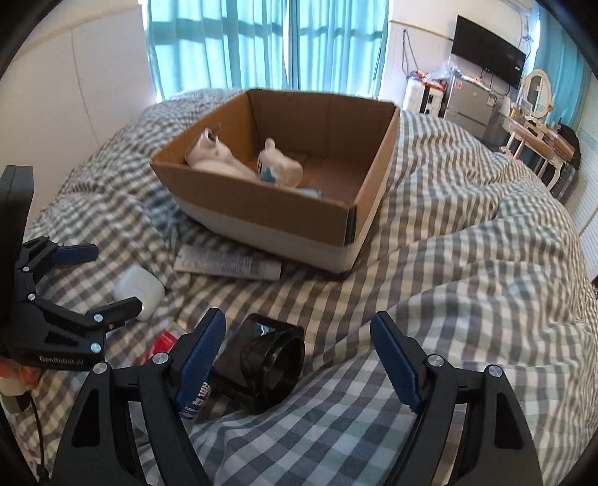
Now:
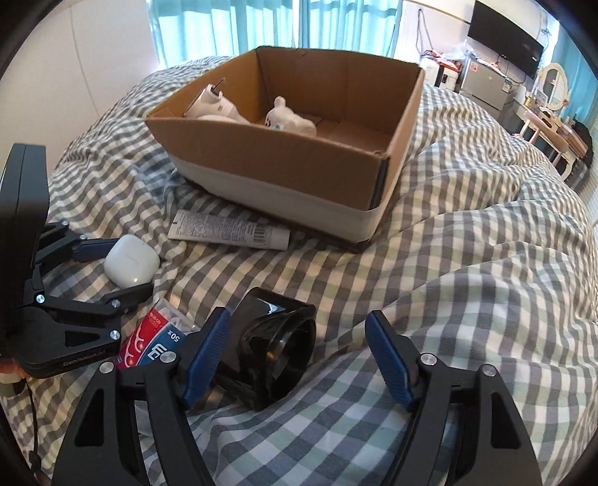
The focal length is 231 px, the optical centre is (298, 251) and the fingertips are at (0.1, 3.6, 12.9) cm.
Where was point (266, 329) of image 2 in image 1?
[262, 346]
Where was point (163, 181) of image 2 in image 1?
[166, 217]
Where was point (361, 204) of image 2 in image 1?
[337, 242]
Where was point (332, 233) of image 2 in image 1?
[316, 266]
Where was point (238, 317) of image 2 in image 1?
[239, 339]
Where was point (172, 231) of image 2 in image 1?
[178, 264]
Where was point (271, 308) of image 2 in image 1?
[264, 329]
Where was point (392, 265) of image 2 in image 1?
[370, 290]
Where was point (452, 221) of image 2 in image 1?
[425, 248]
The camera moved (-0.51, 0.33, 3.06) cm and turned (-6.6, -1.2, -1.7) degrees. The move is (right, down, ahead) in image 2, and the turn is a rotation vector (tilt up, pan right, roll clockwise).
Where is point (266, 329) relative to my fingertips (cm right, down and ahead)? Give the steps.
Match in image 1: (262, 346)
Lens distortion: too large to triangulate
Estimated depth ~ 12.3 cm
Right of the camera ~ -1.8 cm
Down from the camera ~ 4.4 cm
From the fingertips = (right, down, depth) - fingertips = (-1.8, 4.4, 12.3) - (0.1, 3.6, 12.9) = (-1.9, 0.8, -0.6) cm
Would the fingertips close on that exact spot? yes
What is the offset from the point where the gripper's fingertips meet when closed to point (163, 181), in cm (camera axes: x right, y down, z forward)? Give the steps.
Match in image 1: (166, 217)
Lens distortion: too large to triangulate
Estimated depth ~ 23.3 cm
Right of the camera ~ -16.3 cm
Down from the camera ~ -8.3 cm
From the fingertips = (right, down, depth) - fingertips = (-16.3, -8.3, 23.3) - (0.1, 3.6, 12.9) = (-16.4, -11.9, 10.4) cm
Would the fingertips close on that exact spot? no
